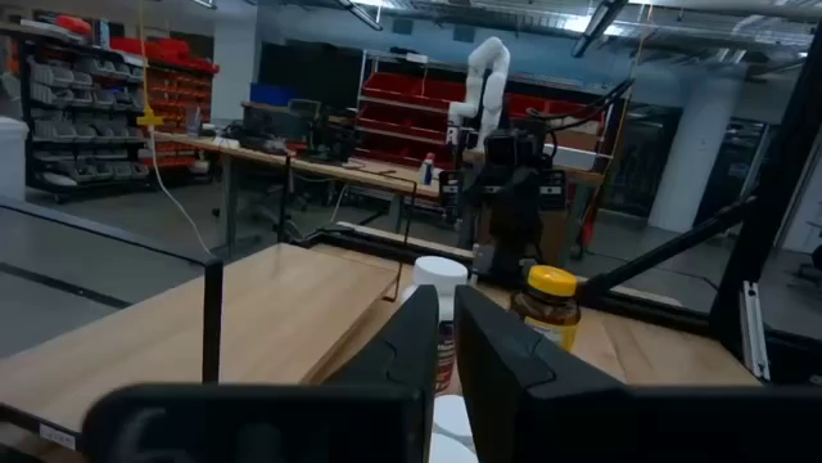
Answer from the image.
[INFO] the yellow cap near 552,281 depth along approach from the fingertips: 27.2 centimeters
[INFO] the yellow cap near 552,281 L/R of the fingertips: right
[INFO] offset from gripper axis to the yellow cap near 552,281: right by 12.5 centimeters, down by 12.5 centimeters
